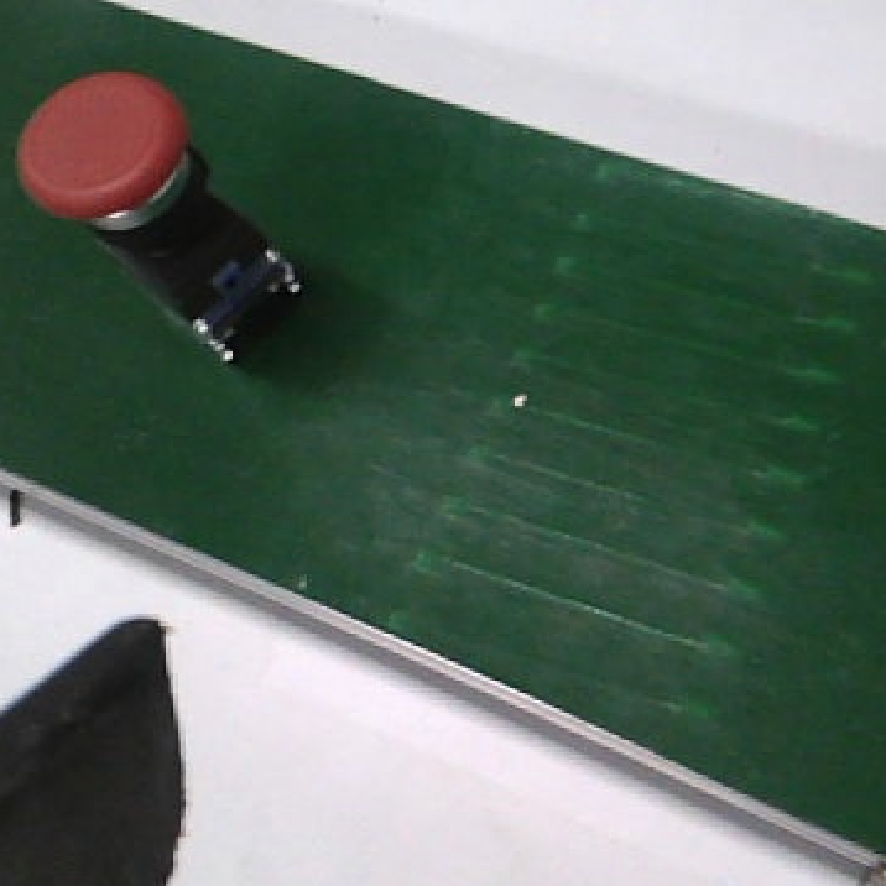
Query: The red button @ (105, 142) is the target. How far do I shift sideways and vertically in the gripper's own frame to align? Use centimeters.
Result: left by 10.1, up by 2.5
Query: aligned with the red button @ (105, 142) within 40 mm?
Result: no
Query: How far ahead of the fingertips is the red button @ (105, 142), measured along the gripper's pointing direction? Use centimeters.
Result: 16.1
